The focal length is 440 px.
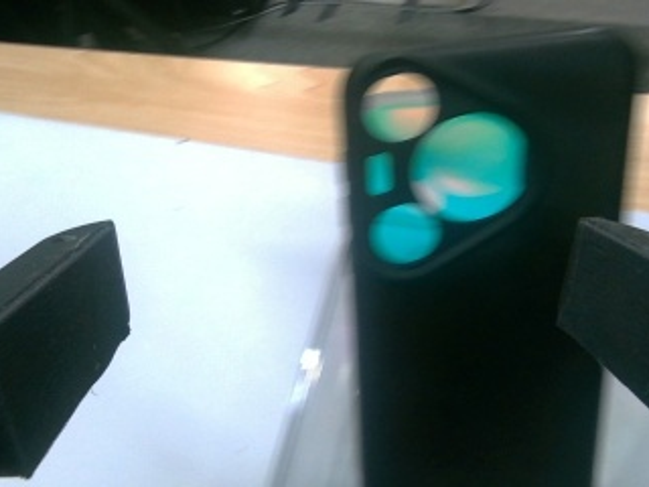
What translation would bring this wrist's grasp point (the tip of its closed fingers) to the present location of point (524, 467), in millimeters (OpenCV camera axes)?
(54, 61, 20)

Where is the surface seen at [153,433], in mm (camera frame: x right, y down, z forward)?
(-81, 90, 206)

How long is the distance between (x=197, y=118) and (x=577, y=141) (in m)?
0.29

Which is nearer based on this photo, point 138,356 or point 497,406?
point 497,406

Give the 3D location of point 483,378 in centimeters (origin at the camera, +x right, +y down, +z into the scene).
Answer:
(4.5, 3.8, 12.6)

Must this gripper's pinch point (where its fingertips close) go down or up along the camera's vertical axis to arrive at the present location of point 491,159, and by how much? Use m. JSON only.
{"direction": "up", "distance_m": 0.028}

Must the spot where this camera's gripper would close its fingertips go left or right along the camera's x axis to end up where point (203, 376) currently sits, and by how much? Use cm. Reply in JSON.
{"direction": "left", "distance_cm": 6.5}

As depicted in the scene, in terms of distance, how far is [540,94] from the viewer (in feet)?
0.35

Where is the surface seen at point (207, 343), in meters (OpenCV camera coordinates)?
(-0.060, 0.051, 0.223)

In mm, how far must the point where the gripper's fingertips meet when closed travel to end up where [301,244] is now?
130

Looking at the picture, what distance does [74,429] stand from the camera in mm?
214

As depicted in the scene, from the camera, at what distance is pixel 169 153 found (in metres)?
0.30

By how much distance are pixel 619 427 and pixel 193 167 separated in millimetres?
258

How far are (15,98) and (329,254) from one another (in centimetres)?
36.6

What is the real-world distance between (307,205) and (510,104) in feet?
0.51

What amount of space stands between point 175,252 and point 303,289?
0.08m

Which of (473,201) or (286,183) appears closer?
(473,201)

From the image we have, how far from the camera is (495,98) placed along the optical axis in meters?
0.11

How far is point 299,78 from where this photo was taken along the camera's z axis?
0.34 meters

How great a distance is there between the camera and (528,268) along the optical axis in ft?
0.33

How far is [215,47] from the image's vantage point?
1514 mm

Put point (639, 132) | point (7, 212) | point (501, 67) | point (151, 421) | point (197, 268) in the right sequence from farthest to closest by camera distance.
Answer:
point (7, 212)
point (639, 132)
point (197, 268)
point (151, 421)
point (501, 67)

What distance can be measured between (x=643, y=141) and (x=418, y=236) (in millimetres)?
232

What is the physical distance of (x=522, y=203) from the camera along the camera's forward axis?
0.11 meters

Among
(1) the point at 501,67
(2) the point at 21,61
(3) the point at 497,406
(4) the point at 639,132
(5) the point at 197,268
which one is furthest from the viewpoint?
(2) the point at 21,61

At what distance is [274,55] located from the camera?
56.89 inches

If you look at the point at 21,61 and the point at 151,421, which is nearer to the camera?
the point at 151,421
